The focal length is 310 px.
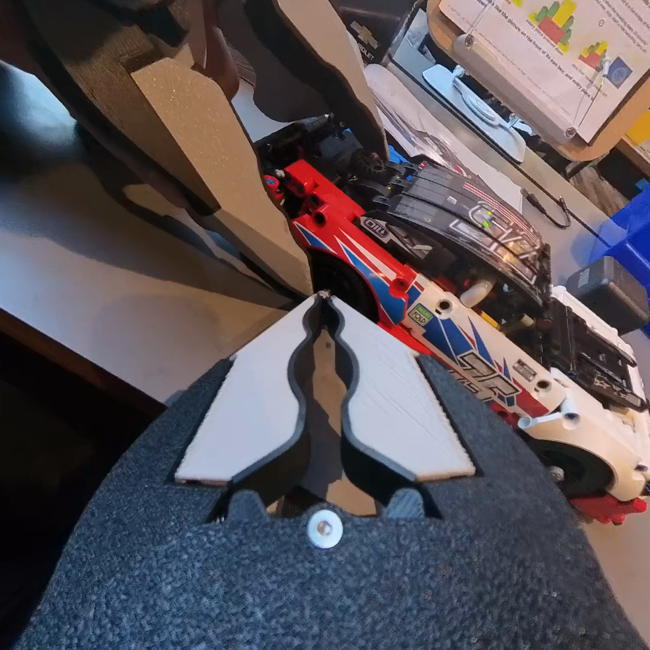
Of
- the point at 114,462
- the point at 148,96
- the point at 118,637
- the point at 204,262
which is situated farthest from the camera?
the point at 114,462

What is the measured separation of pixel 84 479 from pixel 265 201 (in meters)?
0.206

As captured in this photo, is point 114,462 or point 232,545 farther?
point 114,462

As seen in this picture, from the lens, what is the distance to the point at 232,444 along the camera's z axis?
6.9cm

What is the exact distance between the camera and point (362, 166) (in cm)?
16.1

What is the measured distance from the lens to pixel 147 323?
13.3 cm

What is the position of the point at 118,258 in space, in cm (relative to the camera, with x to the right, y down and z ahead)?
(-9.3, -3.0, 14.1)

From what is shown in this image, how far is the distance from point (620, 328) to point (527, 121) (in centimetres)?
33.6

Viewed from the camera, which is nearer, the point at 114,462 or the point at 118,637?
the point at 118,637

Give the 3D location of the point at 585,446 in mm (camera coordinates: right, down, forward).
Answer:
(127, 59, 148)

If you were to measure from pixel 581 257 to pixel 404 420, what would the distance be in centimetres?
51.5

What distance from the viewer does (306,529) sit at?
0.051 metres

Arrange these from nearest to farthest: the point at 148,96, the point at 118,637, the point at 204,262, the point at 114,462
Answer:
the point at 118,637 < the point at 148,96 < the point at 204,262 < the point at 114,462

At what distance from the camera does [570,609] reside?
0.042 m

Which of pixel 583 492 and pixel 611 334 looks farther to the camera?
pixel 611 334

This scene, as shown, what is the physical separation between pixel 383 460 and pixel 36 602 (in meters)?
0.213

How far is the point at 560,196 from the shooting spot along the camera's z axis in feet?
1.722

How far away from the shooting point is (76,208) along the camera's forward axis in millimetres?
144

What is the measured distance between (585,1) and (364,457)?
0.638 meters

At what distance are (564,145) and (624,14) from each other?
0.148 metres

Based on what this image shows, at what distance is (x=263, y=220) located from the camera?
0.121m

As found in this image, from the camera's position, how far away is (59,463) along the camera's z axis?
188mm

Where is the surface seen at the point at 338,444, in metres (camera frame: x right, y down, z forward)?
(0.006, 0.056, 0.144)
